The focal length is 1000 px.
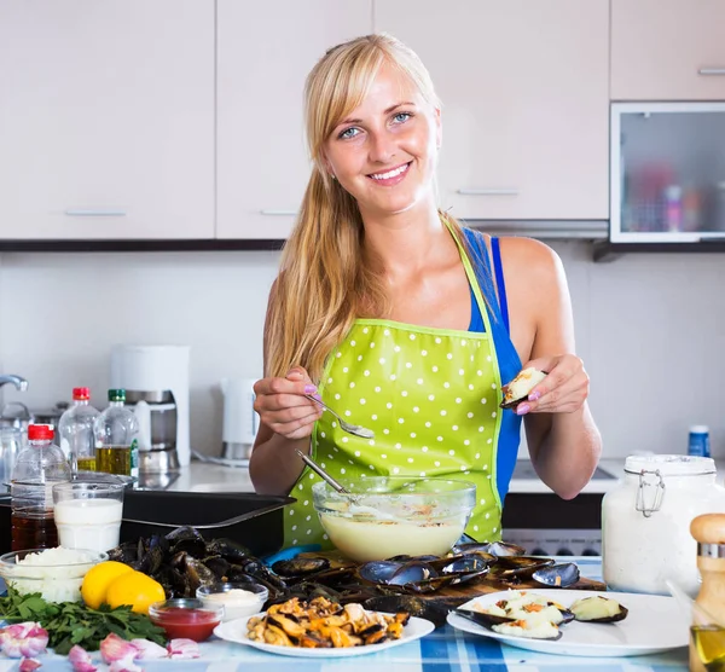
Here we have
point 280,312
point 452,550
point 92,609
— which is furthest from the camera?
point 280,312

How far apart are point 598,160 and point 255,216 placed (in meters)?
1.02

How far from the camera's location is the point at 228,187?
2.95 meters

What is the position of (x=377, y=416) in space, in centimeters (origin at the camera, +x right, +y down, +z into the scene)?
(3, 14, 171)

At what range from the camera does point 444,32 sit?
115 inches

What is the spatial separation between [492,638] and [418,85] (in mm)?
966

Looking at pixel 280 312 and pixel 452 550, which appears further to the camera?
pixel 280 312

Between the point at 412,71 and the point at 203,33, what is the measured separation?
1.49 meters

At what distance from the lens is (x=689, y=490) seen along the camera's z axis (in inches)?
44.1

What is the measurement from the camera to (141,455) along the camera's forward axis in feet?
9.64

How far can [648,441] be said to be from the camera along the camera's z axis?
319cm

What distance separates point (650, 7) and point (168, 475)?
1955 mm

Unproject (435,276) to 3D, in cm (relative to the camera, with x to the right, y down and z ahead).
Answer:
(13, -11, 181)

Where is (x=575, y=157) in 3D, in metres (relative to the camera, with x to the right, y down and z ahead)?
(0.62, -0.52, 2.90)

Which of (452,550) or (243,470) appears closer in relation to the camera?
(452,550)

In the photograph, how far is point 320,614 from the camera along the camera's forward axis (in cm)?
100

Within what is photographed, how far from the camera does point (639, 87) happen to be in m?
2.90

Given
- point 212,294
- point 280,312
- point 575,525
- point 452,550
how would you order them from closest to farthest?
point 452,550 → point 280,312 → point 575,525 → point 212,294

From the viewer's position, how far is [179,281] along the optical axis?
10.6 feet

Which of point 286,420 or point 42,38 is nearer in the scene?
point 286,420

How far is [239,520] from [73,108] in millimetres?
2113

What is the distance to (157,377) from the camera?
295 cm

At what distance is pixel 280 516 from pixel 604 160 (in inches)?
74.0
